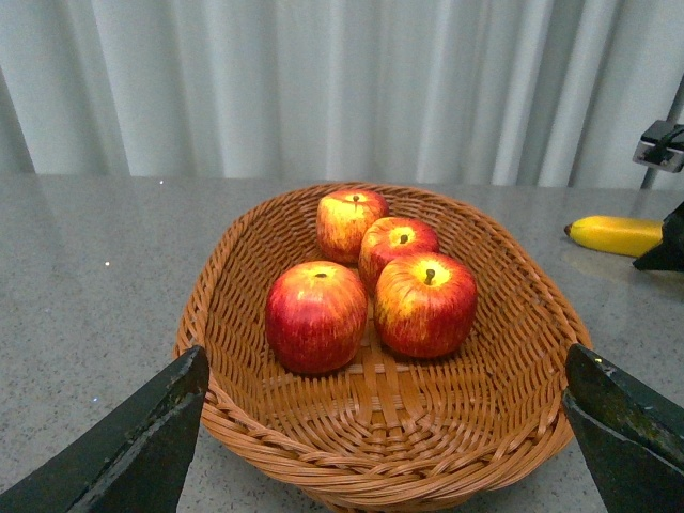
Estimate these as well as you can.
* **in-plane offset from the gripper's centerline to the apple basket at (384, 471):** 0.8 centimetres to the right, 8.3 centimetres down
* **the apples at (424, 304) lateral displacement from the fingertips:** 4.3 centimetres to the right
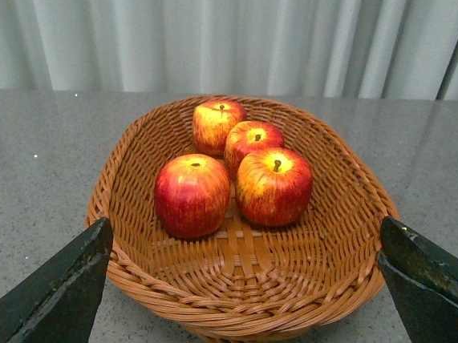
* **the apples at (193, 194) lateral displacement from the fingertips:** 2.3 centimetres to the left
